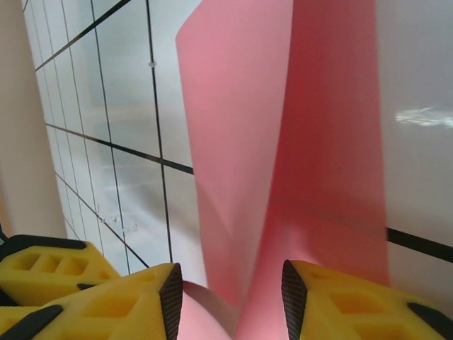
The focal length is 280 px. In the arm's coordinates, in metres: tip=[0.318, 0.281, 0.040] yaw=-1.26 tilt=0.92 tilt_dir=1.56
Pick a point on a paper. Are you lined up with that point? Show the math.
Paper: at (241, 142)
Where the gripper would land if lowered vertically: (285, 251)
Offset right in the image: about -0.023 m
Offset up in the image: about 0.041 m
Image right, in the arm's axes = (cos(yaw), sin(yaw)) = (cos(-1.26), sin(-1.26)) = (0.306, -0.952)
Image up, in the arm's axes = (-sin(yaw), cos(yaw)) = (0.952, 0.306)
Move = offset right * image right + offset up * image up = -0.023 * (0.306, -0.952) + 0.041 * (0.952, 0.306) = (0.032, 0.034) m
Goal = tip + move = (0.318, 0.281) + (0.032, 0.034) = (0.350, 0.315) m
Length of the move = sqrt(0.032^2 + 0.034^2) = 0.047 m
Lined up (within 0.02 m)? 0.047 >= 0.02, so no
